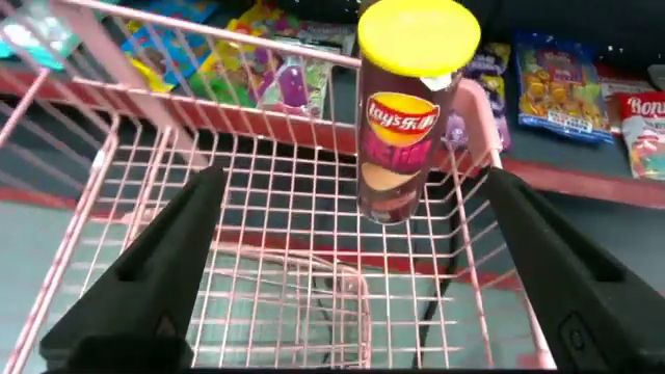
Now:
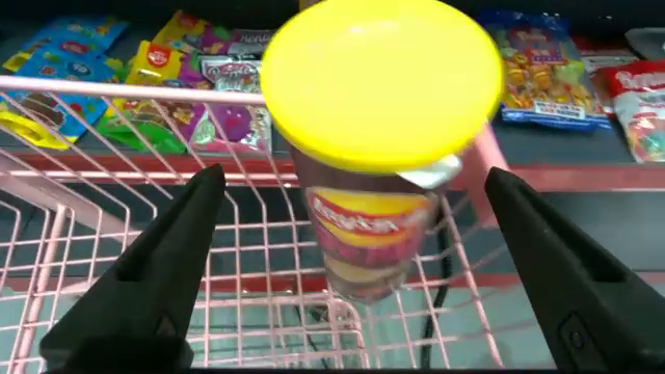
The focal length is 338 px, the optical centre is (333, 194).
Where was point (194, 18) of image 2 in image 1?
[272, 6]
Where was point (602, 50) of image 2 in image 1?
[622, 79]
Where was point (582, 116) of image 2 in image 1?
[589, 130]
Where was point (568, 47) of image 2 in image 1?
[590, 71]
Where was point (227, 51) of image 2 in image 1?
[296, 35]
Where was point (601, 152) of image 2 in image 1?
[602, 163]
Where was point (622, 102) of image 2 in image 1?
[630, 124]
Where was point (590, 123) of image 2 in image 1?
[596, 137]
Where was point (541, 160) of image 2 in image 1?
[547, 161]
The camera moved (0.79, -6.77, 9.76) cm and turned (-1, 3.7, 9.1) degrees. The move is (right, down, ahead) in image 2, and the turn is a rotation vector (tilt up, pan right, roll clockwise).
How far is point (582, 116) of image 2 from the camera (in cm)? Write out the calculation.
Match in image 1: (589, 130)
Lens distortion: small
With the camera's turn undone = (589, 130) rotated by (1, -3.7, -9.1) degrees = (544, 90)
Shift in x = 544 - 582 = -38 px
Pixels from centre = 544 - 333 = 211 px
Depth = (focal length * move right - pixels from centre * move ahead) / shift = (338 * 0.79 - 211 * 9.76) / (-38) = (267.02 - 2059.36) / (-38) = -1792.34 / (-38) = 47.2 cm
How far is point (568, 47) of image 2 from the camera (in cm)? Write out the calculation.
Match in image 1: (590, 71)
Lens distortion: small
With the camera's turn undone = (590, 71) rotated by (1, -3.7, -9.1) degrees = (537, 34)
Shift in x = 537 - 568 = -31 px
Pixels from centre = 537 - 333 = 204 px
Depth = (focal length * move right - pixels from centre * move ahead) / shift = (338 * 0.79 - 204 * 9.76) / (-31) = (267.02 - 1991.04) / (-31) = -1724.02 / (-31) = 55.6 cm
